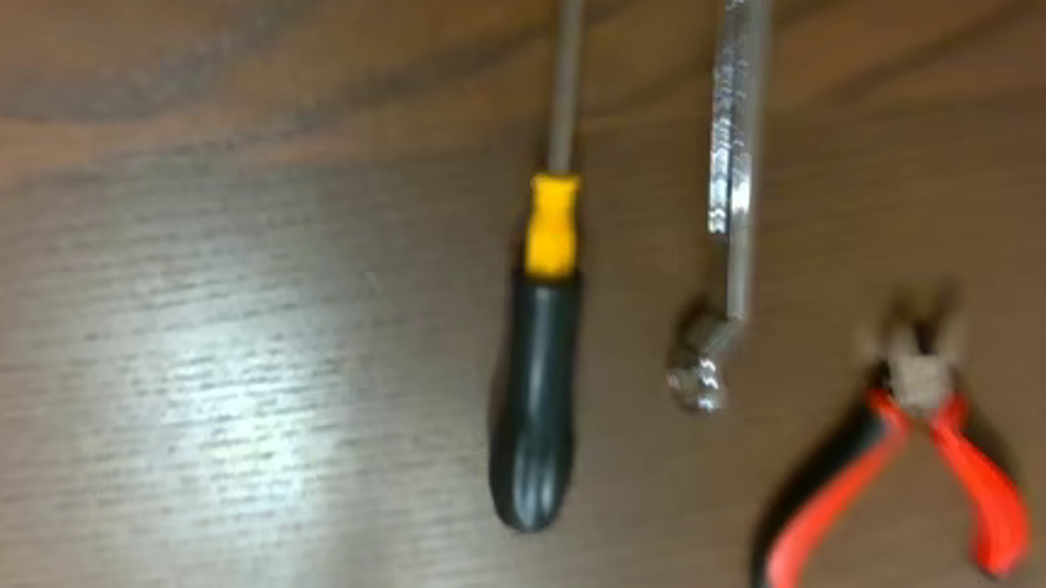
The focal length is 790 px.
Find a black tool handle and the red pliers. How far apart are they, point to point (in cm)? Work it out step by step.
Black tool handle: pixel (533, 426), depth ≈ 20.6 cm
Red pliers: pixel (913, 394), depth ≈ 21.7 cm
Difference across the image ≈ 10.6 cm
Depth difference = 21.7 - 20.6 = 1.1 cm
Total distance = √(difference across the image² + depth difference²) = √(10.6² + 1.1²) = 10.7 cm
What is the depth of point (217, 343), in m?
0.208
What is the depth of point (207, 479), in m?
0.229
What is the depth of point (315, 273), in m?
0.201
